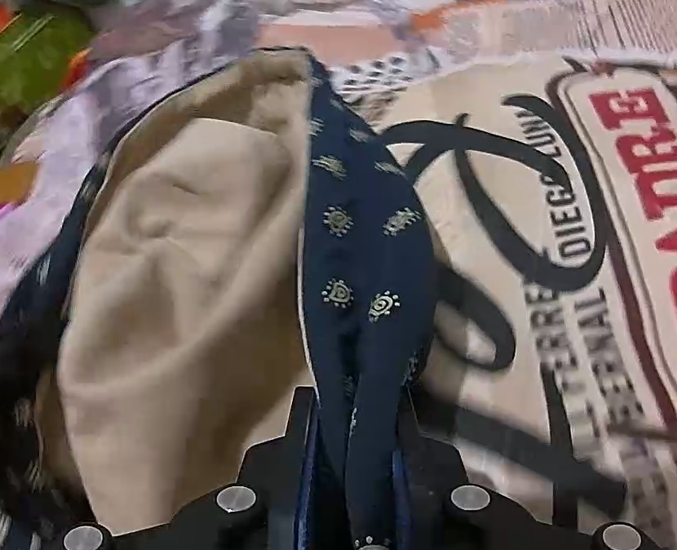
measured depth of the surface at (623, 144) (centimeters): 19.2
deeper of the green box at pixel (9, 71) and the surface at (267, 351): green box at pixel (9, 71)
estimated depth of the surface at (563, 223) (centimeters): 18.1
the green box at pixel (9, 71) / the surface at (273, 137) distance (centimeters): 139.3
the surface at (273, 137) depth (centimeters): 17.3
